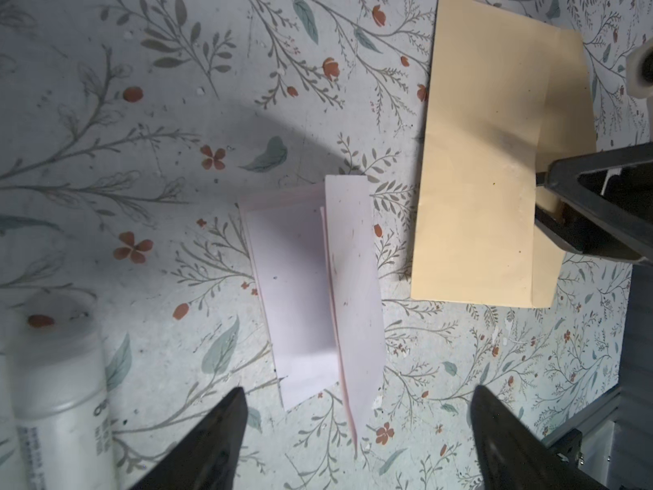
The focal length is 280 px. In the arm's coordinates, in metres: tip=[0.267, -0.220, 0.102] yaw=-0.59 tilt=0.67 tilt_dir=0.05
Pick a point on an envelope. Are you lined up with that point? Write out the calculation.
Envelope: pixel (483, 170)
Spot straight below the gripper: (277, 323)
Error right in the image ≈ 0.154 m
Error up in the image ≈ 0.095 m
Image right, in the arm's axes = (cos(yaw), sin(yaw)) = (cos(-0.59), sin(-0.59)) = (0.831, -0.556)
Image up, in the arm's axes = (-sin(yaw), cos(yaw)) = (0.556, 0.831)
Move = error right · image right + error up · image up = 0.154 · (0.831, -0.556) + 0.095 · (0.556, 0.831) = (0.181, -0.007) m
Goal = tip + move = (0.267, -0.220) + (0.181, -0.007) = (0.448, -0.227) m
Distance to move = √(0.181² + (-0.007)²) = 0.181 m
Lined up (within 0.02 m)? 0.181 ≥ 0.02, so no
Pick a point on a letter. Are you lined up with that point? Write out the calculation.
Letter: pixel (306, 288)
Spot straight below the gripper: (277, 323)
Error right in the image ≈ 0.018 m
Error up in the image ≈ 0.018 m
Image right, in the arm's axes = (cos(yaw), sin(yaw)) = (cos(-0.59), sin(-0.59)) = (0.831, -0.556)
Image up, in the arm's axes = (-sin(yaw), cos(yaw)) = (0.556, 0.831)
Move = error right · image right + error up · image up = 0.018 · (0.831, -0.556) + 0.018 · (0.556, 0.831) = (0.025, 0.005) m
Goal = tip + move = (0.267, -0.220) + (0.025, 0.005) = (0.292, -0.215) m
Distance to move = √(0.025² + 0.005²) = 0.025 m
Lined up (within 0.02 m)? 0.025 ≥ 0.02, so no
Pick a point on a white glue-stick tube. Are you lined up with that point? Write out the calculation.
White glue-stick tube: pixel (60, 381)
Spot straight below the gripper: (277, 323)
Error right in the image ≈ -0.089 m
Error up in the image ≈ 0.002 m
Image right, in the arm's axes = (cos(yaw), sin(yaw)) = (cos(-0.59), sin(-0.59)) = (0.831, -0.556)
Image up, in the arm's axes = (-sin(yaw), cos(yaw)) = (0.556, 0.831)
Move = error right · image right + error up · image up = -0.089 · (0.831, -0.556) + 0.002 · (0.556, 0.831) = (-0.073, 0.051) m
Goal = tip + move = (0.267, -0.220) + (-0.073, 0.051) = (0.194, -0.169) m
Distance to move = √((-0.073)² + 0.051²) = 0.089 m
Lined up (within 0.02 m)? 0.089 ≥ 0.02, so no
